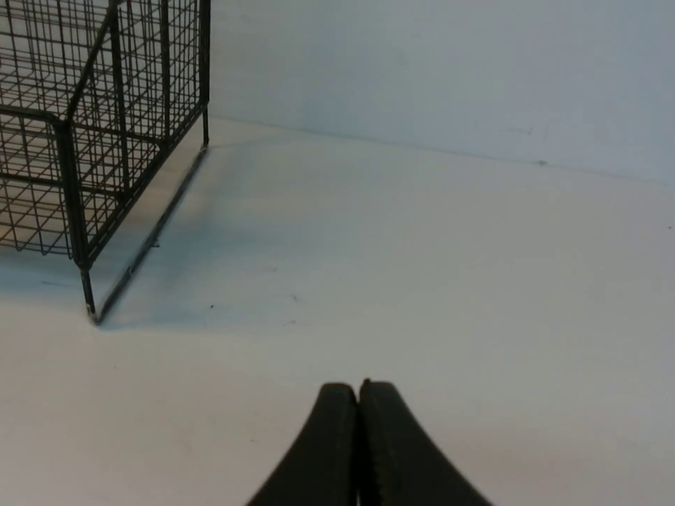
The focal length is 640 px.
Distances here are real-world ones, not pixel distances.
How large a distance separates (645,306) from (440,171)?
198mm

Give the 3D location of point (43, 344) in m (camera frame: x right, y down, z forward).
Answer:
(-0.151, 0.047, 0.328)

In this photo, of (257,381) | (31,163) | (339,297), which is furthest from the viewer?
(31,163)

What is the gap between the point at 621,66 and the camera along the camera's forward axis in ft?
1.69

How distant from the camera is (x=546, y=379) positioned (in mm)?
356

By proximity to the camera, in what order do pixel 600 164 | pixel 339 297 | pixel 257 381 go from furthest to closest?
pixel 600 164, pixel 339 297, pixel 257 381

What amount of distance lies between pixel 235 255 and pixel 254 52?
0.693 ft

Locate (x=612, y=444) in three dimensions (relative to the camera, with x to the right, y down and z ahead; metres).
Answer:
(0.139, 0.097, 0.323)

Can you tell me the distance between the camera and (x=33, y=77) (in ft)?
1.80

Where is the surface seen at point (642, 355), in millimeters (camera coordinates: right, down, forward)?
(183, 62, 384)

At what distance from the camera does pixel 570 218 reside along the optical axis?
0.51 metres

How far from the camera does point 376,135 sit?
573 mm

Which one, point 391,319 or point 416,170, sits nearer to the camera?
point 391,319

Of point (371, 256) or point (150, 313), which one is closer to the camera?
point (150, 313)

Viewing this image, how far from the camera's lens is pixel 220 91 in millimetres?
561

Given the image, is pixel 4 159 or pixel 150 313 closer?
pixel 150 313

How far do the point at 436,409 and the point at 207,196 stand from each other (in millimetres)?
235

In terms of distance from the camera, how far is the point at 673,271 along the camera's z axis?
46.4 cm

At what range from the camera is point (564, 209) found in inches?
20.46

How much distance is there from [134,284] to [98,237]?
3.5 cm

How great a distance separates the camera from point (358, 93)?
0.55 metres

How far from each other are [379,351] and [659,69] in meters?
0.34

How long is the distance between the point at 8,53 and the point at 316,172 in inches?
11.26
